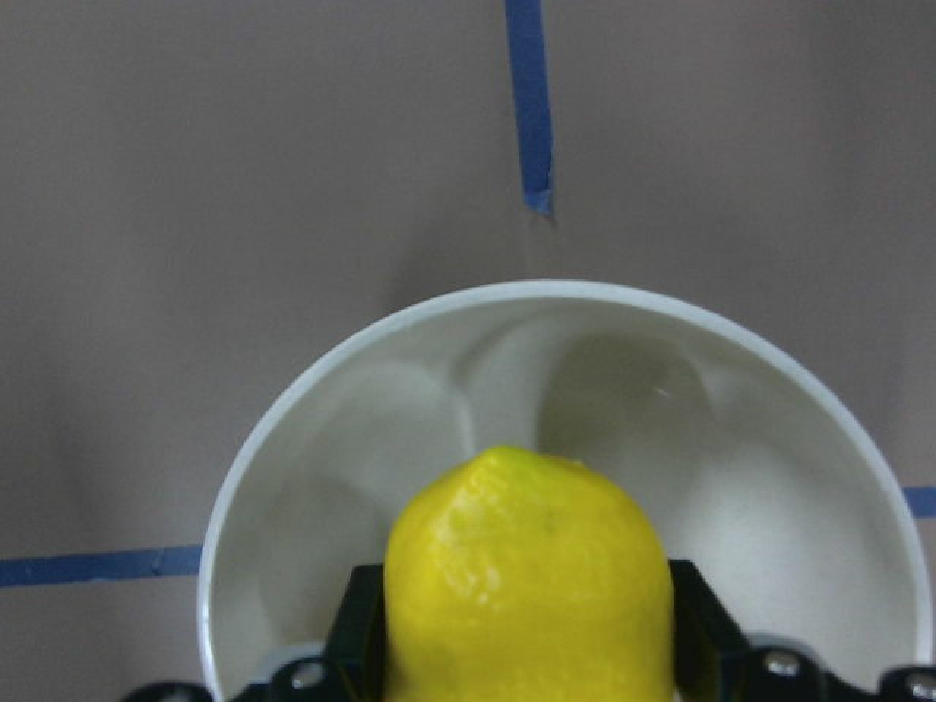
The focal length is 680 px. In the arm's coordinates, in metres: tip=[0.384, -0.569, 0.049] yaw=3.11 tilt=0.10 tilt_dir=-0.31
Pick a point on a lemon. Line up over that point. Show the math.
Lemon: at (528, 585)
Where the gripper would land: (521, 595)
Error right in the picture ~ 0.003 m
Error up in the picture ~ 0.013 m
Picture right, in the arm's axes = (cos(yaw), sin(yaw)) = (cos(3.11), sin(3.11)) = (-1.000, 0.032)
Picture up, in the arm's axes = (-sin(yaw), cos(yaw)) = (-0.032, -1.000)
Move = error right * picture right + error up * picture up = 0.003 * (-1.000, 0.032) + 0.013 * (-0.032, -1.000) = (-0.003, -0.013) m
Target = tip + move = (0.384, -0.569) + (-0.003, -0.013) = (0.381, -0.582) m
Distance to move = sqrt((-0.003)**2 + (-0.013)**2) = 0.013 m
Lined up before the move (within 0.02 m)? 0.013 < 0.02, so yes
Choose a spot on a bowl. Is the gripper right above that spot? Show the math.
Bowl: at (758, 478)
Where the gripper would land: (521, 595)
Error right in the picture ~ 0.064 m
Error up in the picture ~ 0.018 m
Picture right, in the arm's axes = (cos(yaw), sin(yaw)) = (cos(3.11), sin(3.11)) = (-1.000, 0.032)
Picture up, in the arm's axes = (-sin(yaw), cos(yaw)) = (-0.032, -1.000)
Move = error right * picture right + error up * picture up = 0.064 * (-1.000, 0.032) + 0.018 * (-0.032, -1.000) = (-0.065, -0.016) m
Target = tip + move = (0.384, -0.569) + (-0.065, -0.016) = (0.319, -0.585) m
Distance to move = sqrt((-0.065)**2 + (-0.016)**2) = 0.067 m
Lined up (within 0.02 m)? 0.067 >= 0.02, so no
